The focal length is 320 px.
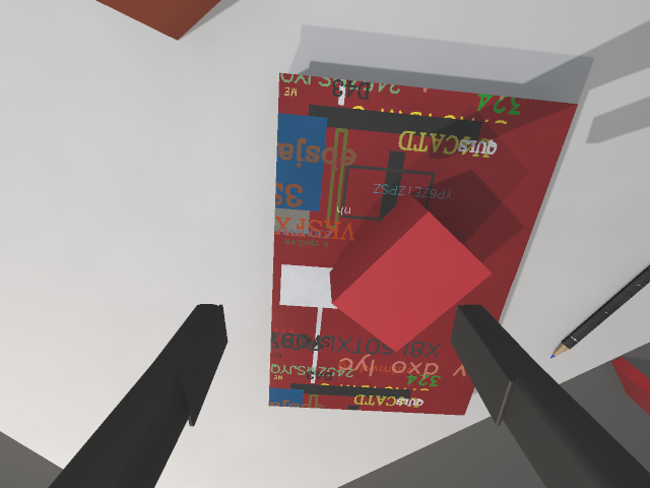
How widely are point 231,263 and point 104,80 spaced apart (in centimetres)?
13.0

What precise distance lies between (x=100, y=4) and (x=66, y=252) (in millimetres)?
155

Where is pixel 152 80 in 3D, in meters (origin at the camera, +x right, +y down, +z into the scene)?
(-0.098, -0.093, 0.181)

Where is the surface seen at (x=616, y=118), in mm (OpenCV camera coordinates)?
(178, -76, 194)

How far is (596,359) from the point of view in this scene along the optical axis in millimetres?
268

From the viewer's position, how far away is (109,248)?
8.67 inches

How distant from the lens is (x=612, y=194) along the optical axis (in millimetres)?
212

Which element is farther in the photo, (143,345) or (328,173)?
(143,345)

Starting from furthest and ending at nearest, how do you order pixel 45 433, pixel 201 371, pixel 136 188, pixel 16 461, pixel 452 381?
pixel 16 461 > pixel 45 433 > pixel 452 381 > pixel 136 188 > pixel 201 371

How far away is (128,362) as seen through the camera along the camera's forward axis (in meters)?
0.259

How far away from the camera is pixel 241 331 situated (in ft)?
0.819

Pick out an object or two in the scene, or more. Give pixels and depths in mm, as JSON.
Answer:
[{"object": "book", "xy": [355, 186], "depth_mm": 188}, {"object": "pencil", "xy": [604, 311], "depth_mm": 242}, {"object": "block", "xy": [404, 275], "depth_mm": 169}]

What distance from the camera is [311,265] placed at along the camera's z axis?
0.208 metres

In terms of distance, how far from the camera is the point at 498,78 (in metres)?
0.184

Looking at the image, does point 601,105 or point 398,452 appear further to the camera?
point 398,452

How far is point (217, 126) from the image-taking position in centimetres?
19.1

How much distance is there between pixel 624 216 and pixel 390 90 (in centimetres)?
18.8

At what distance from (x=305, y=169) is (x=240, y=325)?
0.445 feet
